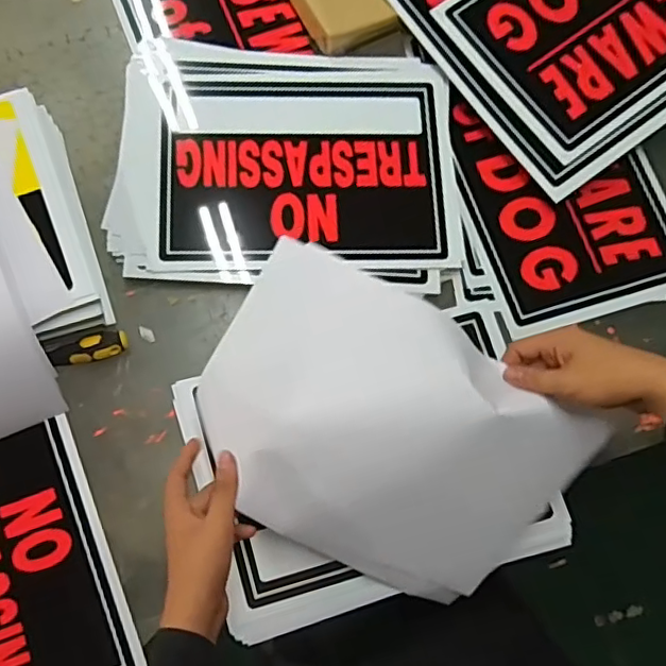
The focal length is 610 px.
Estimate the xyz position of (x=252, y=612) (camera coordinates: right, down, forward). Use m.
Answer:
(-0.081, 0.276, 0.580)

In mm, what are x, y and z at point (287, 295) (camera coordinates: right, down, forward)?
(-44, -32, 562)

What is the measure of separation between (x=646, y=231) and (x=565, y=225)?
0.102 m

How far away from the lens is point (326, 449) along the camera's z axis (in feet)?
1.797

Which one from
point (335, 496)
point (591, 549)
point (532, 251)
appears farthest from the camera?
point (591, 549)

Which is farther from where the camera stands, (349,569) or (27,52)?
(27,52)

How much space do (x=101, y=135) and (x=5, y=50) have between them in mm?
175

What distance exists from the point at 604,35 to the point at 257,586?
777mm

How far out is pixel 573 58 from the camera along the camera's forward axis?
805mm

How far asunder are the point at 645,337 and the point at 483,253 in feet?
0.672

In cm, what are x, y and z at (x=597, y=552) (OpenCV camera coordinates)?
(64.6, 54.8, 154.7)

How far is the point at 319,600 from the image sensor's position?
1.930ft

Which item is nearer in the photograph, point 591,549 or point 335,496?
point 335,496

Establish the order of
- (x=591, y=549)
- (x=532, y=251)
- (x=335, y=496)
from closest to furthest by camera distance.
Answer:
(x=335, y=496)
(x=532, y=251)
(x=591, y=549)

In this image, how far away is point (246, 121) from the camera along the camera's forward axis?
0.749m

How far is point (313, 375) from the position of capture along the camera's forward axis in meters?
0.548

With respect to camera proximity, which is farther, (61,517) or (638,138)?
(638,138)

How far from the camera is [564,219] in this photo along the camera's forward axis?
0.769 meters

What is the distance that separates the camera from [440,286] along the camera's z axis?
713 mm

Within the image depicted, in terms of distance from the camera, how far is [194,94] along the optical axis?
745 mm

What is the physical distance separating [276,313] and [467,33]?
47.5cm

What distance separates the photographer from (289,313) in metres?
0.558

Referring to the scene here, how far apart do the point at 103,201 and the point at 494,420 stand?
488mm
